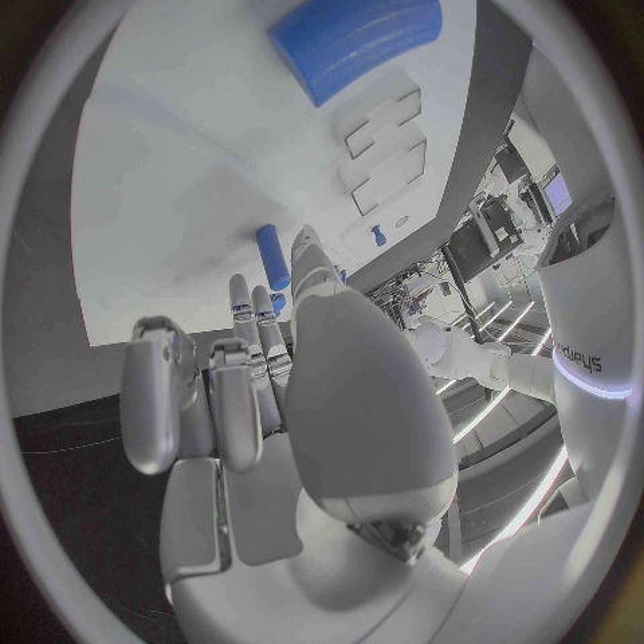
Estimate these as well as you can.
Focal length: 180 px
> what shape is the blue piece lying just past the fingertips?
it's a cylinder, like a short rod.
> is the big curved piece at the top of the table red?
no, it's blue
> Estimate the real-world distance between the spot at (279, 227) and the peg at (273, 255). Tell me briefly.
Roughly 3.2 cm.
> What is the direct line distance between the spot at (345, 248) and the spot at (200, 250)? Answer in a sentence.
It comes to 17.6 cm.
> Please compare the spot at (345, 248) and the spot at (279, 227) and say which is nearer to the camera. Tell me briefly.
Closer: the spot at (279, 227)
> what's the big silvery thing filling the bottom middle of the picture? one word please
hand
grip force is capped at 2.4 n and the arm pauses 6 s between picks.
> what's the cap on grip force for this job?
the grip force is capped at 2.4 n.
